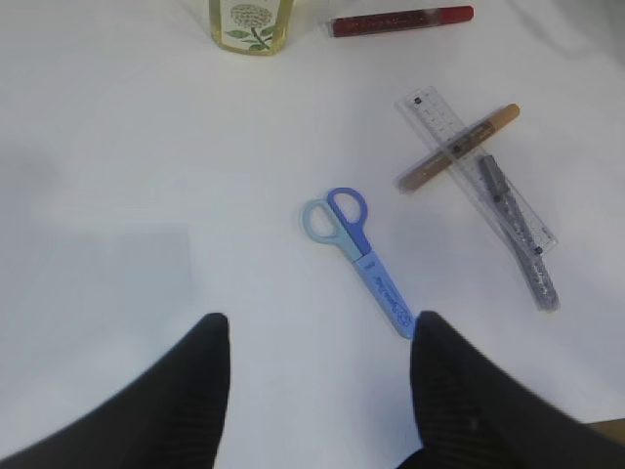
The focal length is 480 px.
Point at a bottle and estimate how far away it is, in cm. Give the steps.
Position in the image: (246, 26)
Edge pixels: (210, 27), (287, 27)
Apparent size = 287 − 210 = 77 px
Physical size ≈ 5.9 cm
Depth = focal length × physical size ÷ apparent size = 480 × 5.9 ÷ 77 = 36.8 cm
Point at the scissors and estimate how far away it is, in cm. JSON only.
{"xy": [348, 236], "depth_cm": 35.4}
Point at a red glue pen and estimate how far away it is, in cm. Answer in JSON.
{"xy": [433, 17], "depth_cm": 42.0}
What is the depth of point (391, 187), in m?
0.378
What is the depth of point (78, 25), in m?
0.365
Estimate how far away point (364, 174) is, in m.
0.377
